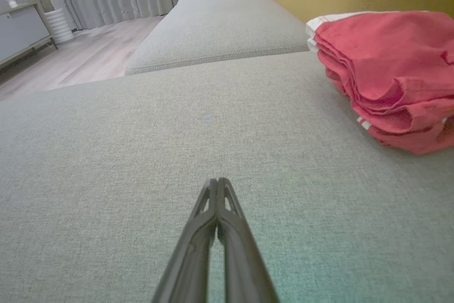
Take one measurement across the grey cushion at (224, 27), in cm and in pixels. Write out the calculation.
Real span ≈ 48.6 cm
Edge pixels: (145, 38), (295, 18)
Span in pixels = √((295 - 145)² + (38 - 18)²) = 151 px
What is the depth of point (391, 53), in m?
0.174
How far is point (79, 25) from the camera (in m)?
3.128
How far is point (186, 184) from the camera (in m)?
0.179
